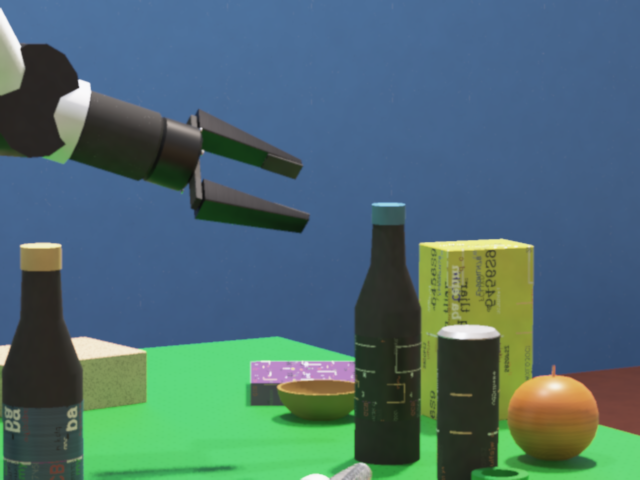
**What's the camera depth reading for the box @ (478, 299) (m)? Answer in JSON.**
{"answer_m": 2.09}

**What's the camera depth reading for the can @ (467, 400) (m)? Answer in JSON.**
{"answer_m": 1.80}

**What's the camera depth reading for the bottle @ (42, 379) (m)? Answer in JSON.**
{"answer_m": 1.56}

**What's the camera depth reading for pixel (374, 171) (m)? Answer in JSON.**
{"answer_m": 5.96}

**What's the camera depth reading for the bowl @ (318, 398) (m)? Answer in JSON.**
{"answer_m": 2.08}

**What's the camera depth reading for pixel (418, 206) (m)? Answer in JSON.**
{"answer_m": 6.04}

